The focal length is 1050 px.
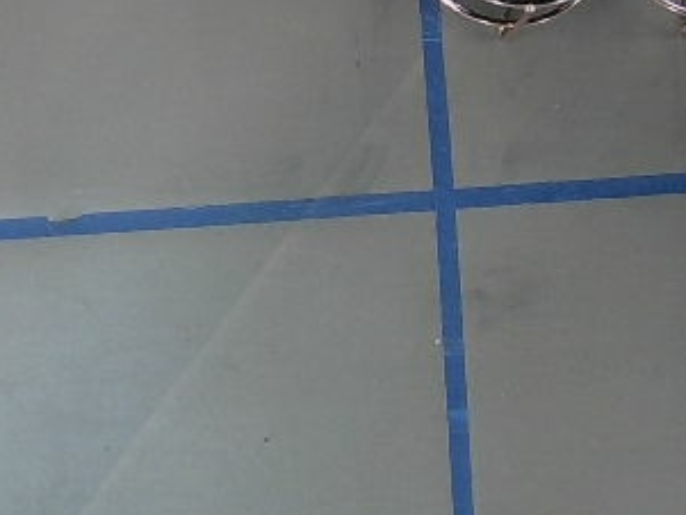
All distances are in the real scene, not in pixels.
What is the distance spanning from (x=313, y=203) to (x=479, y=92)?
0.315 feet

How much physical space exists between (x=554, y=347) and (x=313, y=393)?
0.118 meters

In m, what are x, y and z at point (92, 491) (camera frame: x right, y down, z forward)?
(-0.119, 0.111, 0.526)

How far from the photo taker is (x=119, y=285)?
516 millimetres

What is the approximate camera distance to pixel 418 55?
0.497 meters

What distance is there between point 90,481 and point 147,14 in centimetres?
22.5

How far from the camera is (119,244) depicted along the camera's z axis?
0.514 metres

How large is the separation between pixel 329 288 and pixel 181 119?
0.352 ft

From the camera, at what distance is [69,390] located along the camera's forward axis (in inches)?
20.55

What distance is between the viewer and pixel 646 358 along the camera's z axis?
1.647 feet

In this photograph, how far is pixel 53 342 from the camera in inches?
20.49

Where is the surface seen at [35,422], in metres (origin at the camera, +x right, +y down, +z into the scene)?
(-0.146, 0.078, 0.525)

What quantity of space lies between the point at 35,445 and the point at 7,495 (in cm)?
2.8

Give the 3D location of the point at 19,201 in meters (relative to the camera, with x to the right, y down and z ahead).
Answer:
(-0.154, -0.027, 0.516)

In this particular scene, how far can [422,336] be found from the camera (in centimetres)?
50.8

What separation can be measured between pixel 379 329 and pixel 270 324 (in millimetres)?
52

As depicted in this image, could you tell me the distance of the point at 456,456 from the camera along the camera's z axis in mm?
512

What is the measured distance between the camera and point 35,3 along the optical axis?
0.507m
